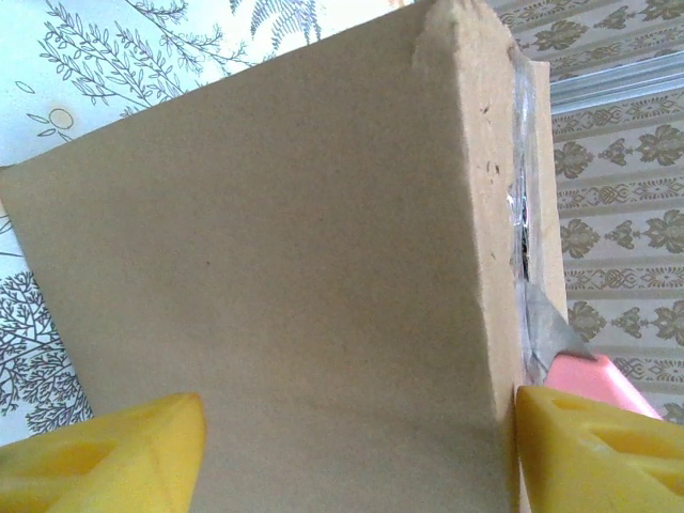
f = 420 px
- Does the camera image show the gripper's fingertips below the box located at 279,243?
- Yep.
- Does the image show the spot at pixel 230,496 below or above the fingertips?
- Below.
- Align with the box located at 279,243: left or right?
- Left.
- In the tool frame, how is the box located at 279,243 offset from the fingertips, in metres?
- Left 0.016 metres, up 0.035 metres, forward 0.013 metres.
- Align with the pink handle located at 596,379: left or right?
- Right.
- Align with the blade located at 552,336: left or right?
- Right.
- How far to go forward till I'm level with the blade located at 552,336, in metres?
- 0.037 metres.
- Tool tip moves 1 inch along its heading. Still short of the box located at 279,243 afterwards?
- Nope.
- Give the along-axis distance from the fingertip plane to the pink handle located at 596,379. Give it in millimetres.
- 27 millimetres.
